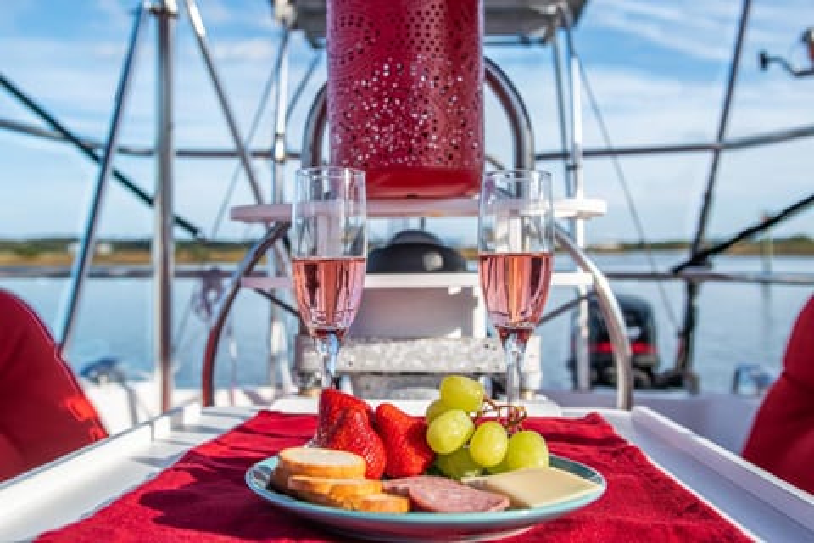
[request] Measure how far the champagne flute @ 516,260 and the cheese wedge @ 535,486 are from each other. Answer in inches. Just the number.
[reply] 9
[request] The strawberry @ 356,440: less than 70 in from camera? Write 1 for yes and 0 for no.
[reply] 1
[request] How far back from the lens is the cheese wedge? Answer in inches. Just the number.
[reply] 29
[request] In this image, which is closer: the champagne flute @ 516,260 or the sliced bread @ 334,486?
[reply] sliced bread
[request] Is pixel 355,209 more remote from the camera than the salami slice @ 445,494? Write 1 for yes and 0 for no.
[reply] 1
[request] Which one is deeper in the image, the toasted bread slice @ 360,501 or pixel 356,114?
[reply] pixel 356,114
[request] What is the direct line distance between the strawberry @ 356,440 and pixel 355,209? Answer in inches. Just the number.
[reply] 7
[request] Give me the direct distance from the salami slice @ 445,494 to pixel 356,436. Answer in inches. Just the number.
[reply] 3
